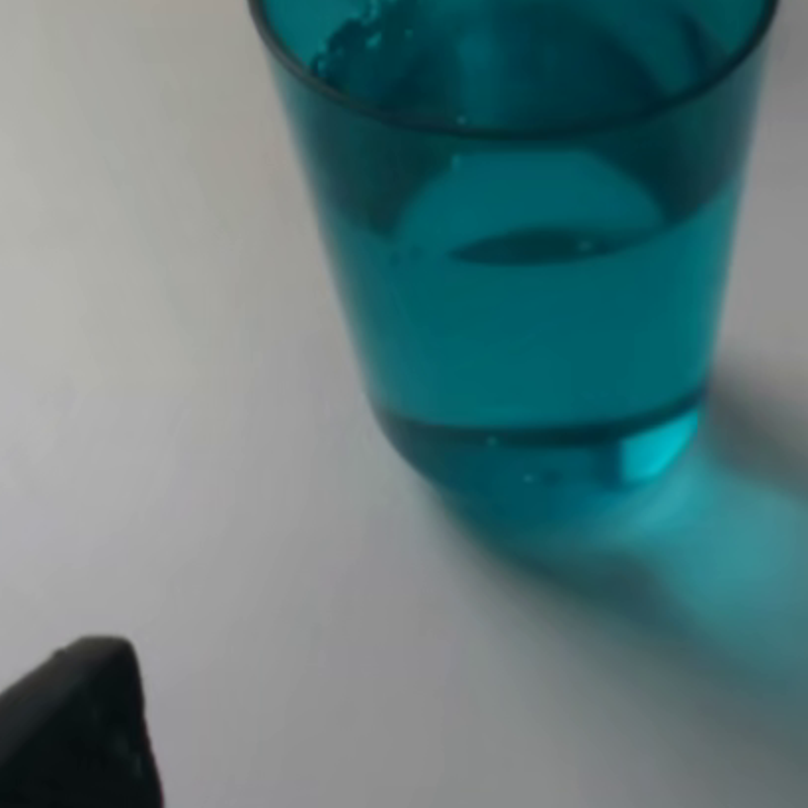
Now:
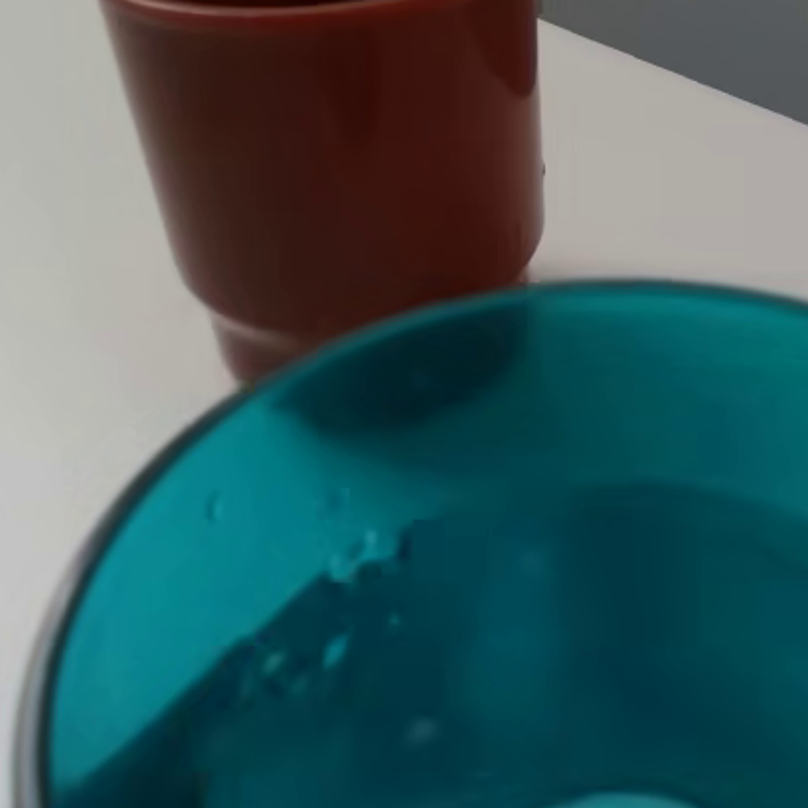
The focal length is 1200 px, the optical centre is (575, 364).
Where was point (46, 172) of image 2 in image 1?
out of view
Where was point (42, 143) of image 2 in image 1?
out of view
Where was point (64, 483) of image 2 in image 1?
[169, 6]
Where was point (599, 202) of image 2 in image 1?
out of view
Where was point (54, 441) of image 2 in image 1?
out of view
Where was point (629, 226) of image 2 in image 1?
out of view
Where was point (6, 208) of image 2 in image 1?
out of view
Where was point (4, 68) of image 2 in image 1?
out of view
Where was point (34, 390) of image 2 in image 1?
out of view
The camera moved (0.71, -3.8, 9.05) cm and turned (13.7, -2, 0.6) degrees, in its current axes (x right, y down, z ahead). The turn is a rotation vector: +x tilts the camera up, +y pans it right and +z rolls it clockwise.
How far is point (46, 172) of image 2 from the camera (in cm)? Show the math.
Match in image 1: out of view, so can't triangulate
Depth ≈ 33.2 cm
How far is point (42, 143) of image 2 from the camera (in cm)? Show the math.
Match in image 1: out of view, so can't triangulate
Depth ≈ 34.4 cm
